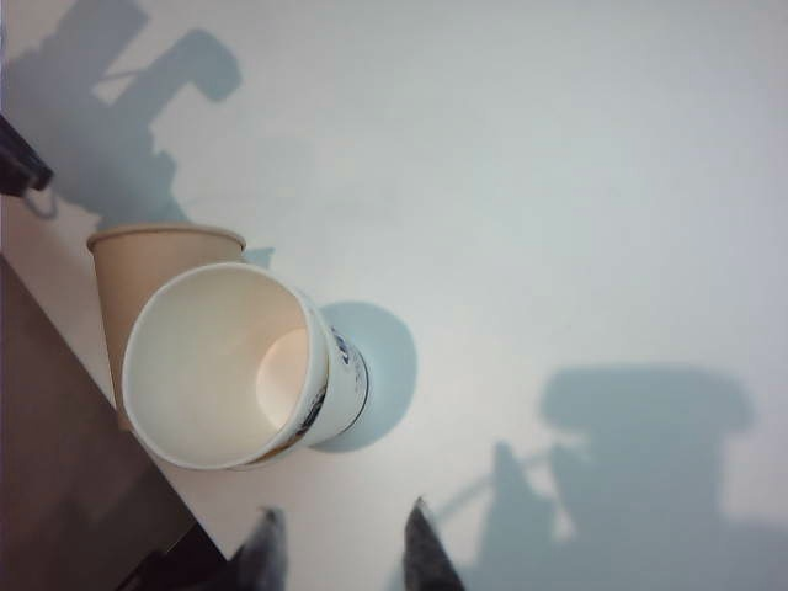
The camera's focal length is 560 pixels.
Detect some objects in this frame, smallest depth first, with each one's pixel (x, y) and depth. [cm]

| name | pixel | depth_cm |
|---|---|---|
| white paper cup | [238, 287] | 22.6 |
| brown paper cup | [132, 262] | 26.2 |

